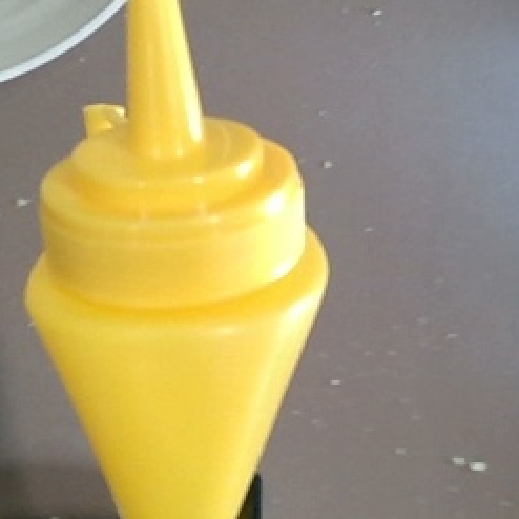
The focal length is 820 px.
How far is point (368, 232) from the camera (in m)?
0.38
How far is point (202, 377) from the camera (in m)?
0.10
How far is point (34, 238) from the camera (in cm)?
30.0
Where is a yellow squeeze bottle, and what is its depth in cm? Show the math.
Pixel: (179, 276)
Edge pixels: (25, 297), (293, 368)
Apparent span = sqrt((293 - 25)**2 + (368 - 297)**2) = 277 px
Real span ~ 3.7 cm
Distance from the camera = focal length * real span / apparent span = 820 * 3.7 / 277 = 11.0 cm
